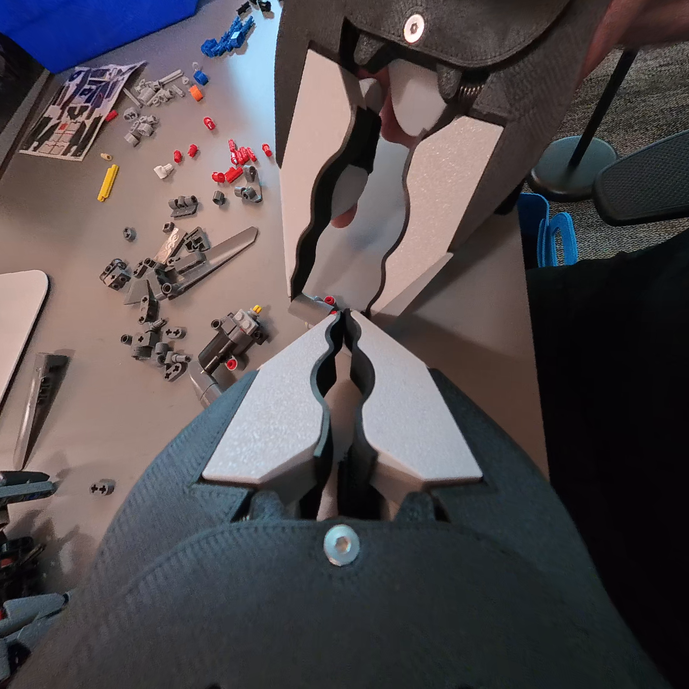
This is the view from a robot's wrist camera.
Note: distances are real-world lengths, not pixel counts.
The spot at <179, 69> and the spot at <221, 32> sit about 6 cm from each other.
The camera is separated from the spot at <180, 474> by 6 cm.
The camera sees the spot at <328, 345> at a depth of 11 cm.
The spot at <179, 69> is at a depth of 32 cm.
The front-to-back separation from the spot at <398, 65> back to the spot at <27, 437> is 11 cm.
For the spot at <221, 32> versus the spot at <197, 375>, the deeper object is the spot at <221, 32>.
